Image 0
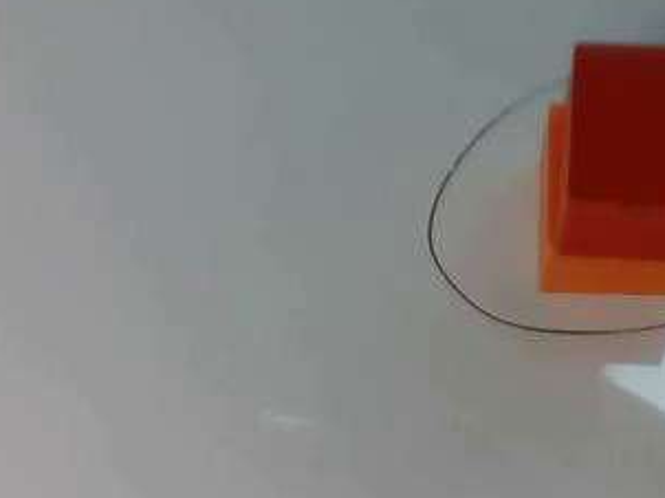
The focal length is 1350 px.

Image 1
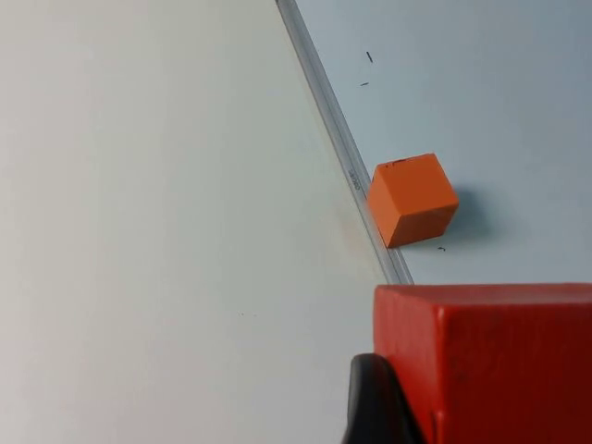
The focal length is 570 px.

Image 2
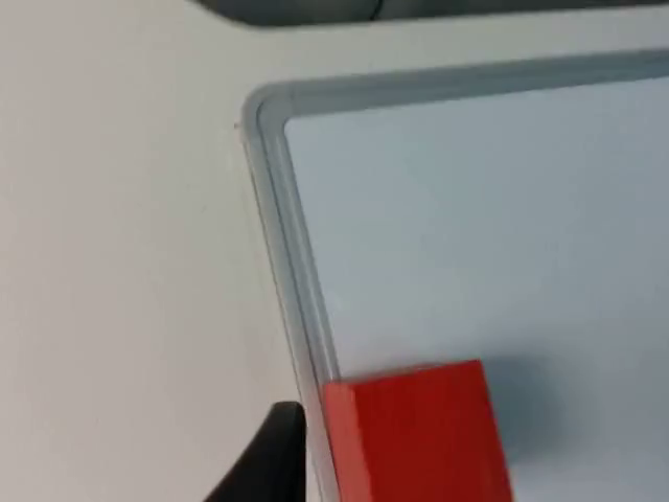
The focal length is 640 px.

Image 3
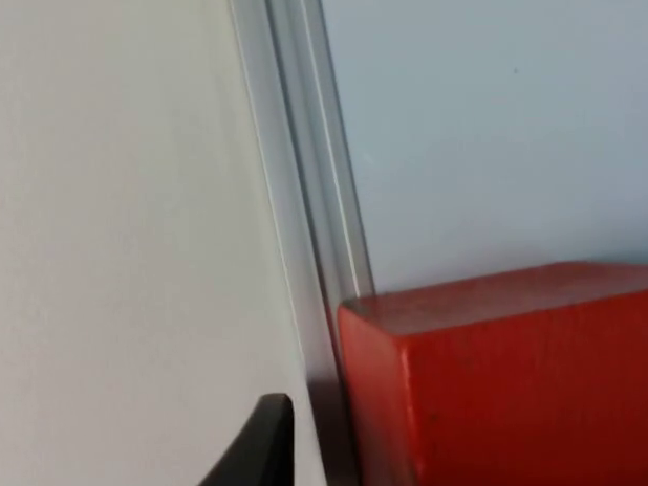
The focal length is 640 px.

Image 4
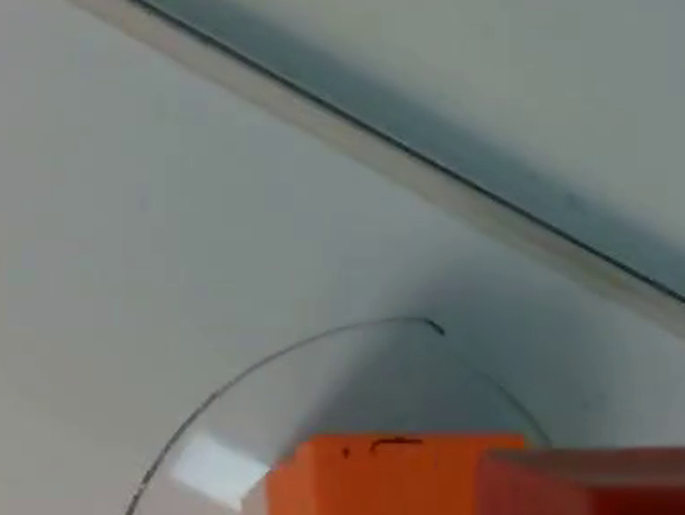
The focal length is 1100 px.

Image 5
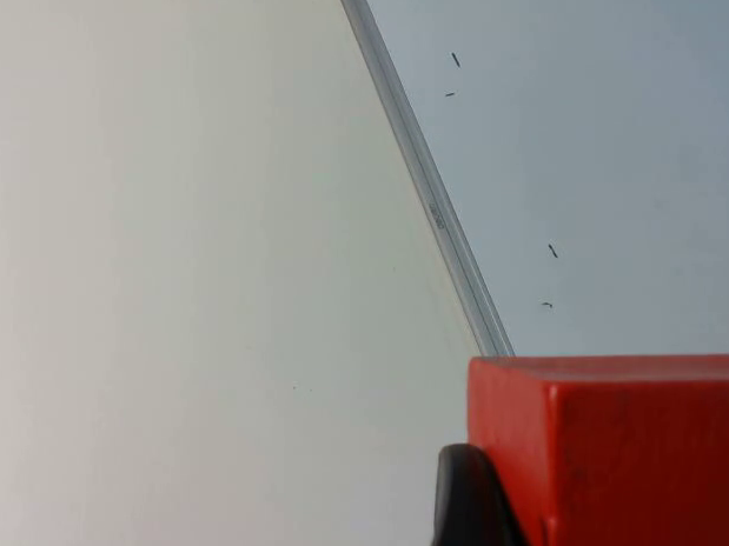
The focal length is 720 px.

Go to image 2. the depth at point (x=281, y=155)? approximately 28.2 centimeters
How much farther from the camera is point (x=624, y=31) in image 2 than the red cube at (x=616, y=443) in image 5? 25.4 centimeters
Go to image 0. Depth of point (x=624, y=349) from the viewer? approximately 54.5 centimeters
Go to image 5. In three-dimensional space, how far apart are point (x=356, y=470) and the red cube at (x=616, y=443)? approximately 32.2 centimeters
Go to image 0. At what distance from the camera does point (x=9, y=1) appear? approximately 62.4 centimeters
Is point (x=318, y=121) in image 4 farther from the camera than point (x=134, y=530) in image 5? no
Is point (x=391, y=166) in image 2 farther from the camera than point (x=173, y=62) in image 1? no
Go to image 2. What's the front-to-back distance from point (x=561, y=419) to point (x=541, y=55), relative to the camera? approximately 5.0 centimeters
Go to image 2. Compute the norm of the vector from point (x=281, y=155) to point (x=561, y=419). approximately 16.8 centimeters
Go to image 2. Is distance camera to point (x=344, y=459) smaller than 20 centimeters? no
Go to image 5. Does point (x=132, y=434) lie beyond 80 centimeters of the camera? no
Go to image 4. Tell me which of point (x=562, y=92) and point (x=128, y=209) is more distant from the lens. point (x=562, y=92)
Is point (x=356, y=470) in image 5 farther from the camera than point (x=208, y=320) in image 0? no
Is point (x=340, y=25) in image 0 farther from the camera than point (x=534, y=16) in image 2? yes
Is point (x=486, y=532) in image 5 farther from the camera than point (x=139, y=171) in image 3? no
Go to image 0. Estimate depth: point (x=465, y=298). approximately 55.8 centimeters
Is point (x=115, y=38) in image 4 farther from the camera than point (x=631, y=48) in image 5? no
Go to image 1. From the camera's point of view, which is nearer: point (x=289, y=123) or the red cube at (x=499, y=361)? the red cube at (x=499, y=361)
